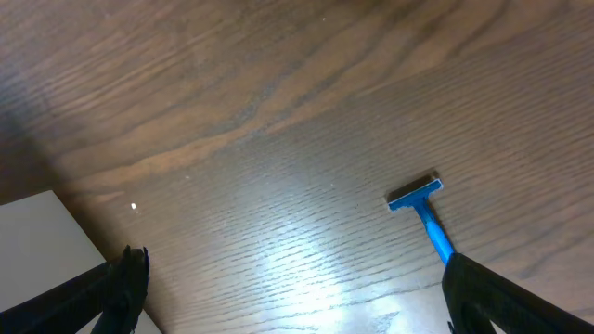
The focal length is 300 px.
[request] Does the direction the gripper faces take it within 4 centimeters of the blue razor?
[reply] no
[request] How much more must the gripper move forward for its fingers to be level with the blue razor in cm? Digits only.
[reply] 12.6
